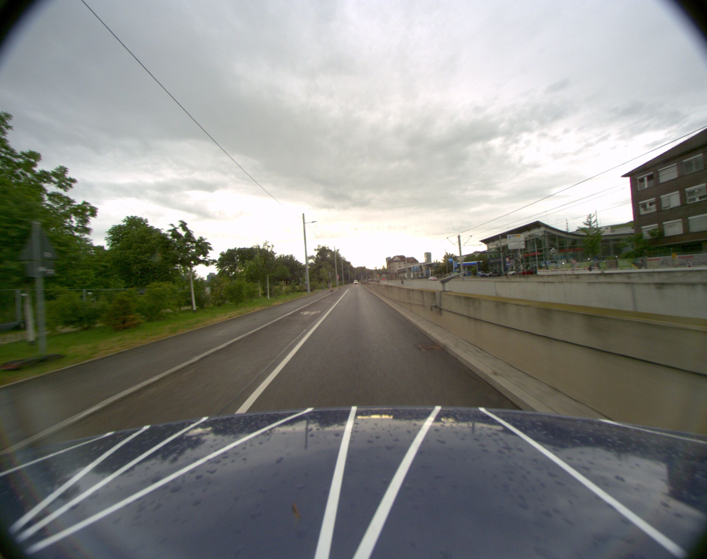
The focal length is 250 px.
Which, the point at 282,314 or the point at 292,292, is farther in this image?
the point at 292,292

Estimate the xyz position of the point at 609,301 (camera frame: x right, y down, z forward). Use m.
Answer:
(11.79, 0.89, 11.50)

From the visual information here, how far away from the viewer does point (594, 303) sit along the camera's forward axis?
1222cm

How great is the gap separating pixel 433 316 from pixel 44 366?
29.5 feet

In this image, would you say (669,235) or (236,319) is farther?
(669,235)

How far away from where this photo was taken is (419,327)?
7800mm

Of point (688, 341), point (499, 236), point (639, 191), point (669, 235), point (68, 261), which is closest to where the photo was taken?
point (68, 261)

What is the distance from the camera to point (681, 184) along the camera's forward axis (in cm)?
3335

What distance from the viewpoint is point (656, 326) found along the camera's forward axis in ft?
31.9

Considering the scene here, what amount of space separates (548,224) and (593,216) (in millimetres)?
7913

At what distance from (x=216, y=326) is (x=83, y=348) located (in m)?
3.67

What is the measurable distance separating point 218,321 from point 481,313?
11.1 meters

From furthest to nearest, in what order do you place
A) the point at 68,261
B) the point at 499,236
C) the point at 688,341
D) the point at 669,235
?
the point at 499,236 > the point at 669,235 > the point at 688,341 > the point at 68,261

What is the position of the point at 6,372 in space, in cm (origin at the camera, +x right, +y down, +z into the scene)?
(-656, 170, 468)

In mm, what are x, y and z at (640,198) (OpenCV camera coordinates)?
(43675, -12794, 38044)

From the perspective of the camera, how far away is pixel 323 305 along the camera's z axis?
56.6 feet

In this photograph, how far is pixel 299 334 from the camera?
8131mm

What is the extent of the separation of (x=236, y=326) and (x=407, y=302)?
24.0ft

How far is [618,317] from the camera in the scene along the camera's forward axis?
438 inches

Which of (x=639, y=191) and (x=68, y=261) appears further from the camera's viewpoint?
(x=639, y=191)

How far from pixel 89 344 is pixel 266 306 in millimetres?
9950

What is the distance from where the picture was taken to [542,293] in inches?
618

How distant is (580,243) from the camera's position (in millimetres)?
56870
